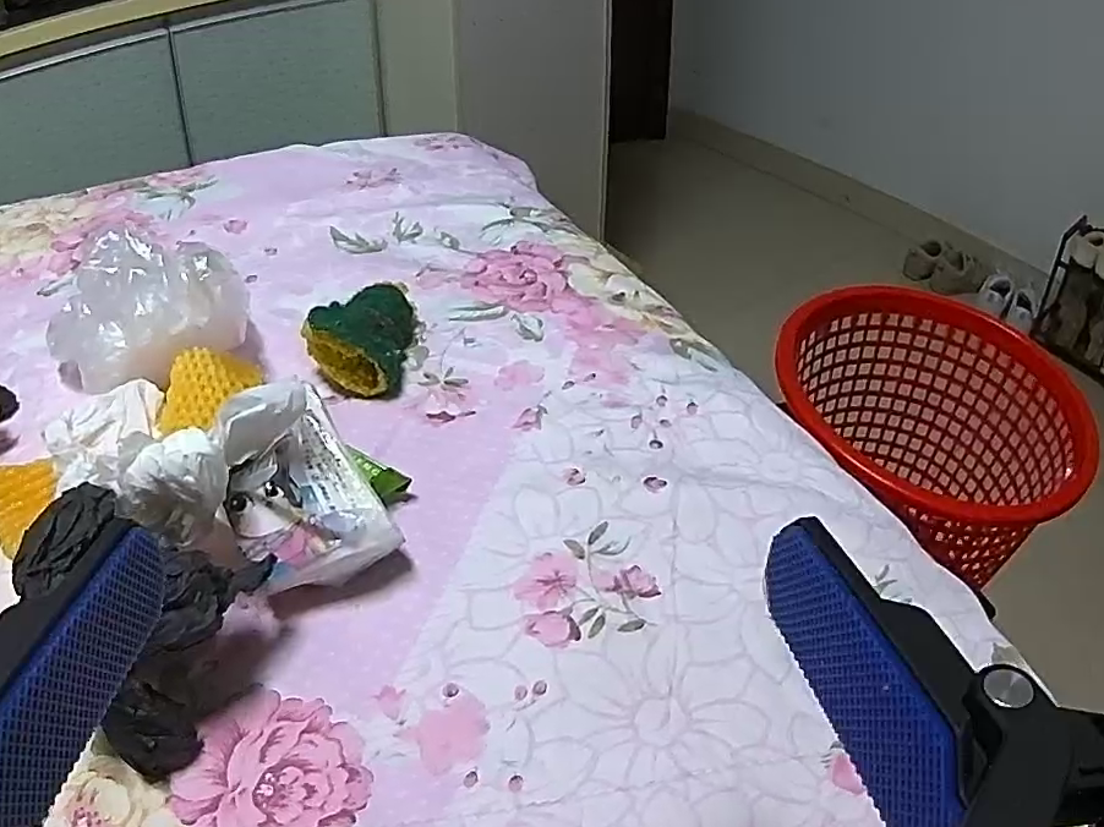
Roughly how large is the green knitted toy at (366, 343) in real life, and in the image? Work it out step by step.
Real size ≈ 4.8 cm
Opposite edges: (349, 300), (387, 396)
Size in pixels = √((387 − 349)² + (396 − 300)²) = 103 px
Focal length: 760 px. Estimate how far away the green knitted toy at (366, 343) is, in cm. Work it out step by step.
Depth = focal length × real size / size in pixels = 760 × 4.8 / 103 = 35.4 cm
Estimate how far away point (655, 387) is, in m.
0.335
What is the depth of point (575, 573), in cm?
25.3
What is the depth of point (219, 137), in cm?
125.2
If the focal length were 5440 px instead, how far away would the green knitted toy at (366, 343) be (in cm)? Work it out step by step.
Depth = focal length × real size / size in pixels = 5440 × 4.8 / 103 = 253.5 cm
